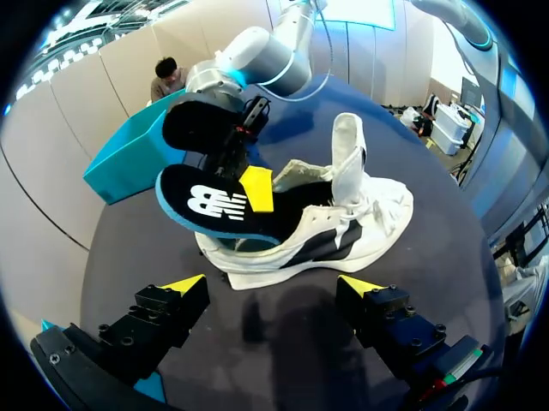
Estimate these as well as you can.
**which one closer to camera, pixel 208,203 or pixel 366,90?
(A) pixel 208,203 (B) pixel 366,90**
A

**Find the difference in distance from the camera, pixel 401,95 versus pixel 125,170.
(A) 135.2 cm (B) 68.6 cm**
A

**Looking at this photo, what's the depth of pixel 171,107?
(A) 14.5 cm (B) 36.7 cm (C) 58.3 cm (D) 23.1 cm**
A

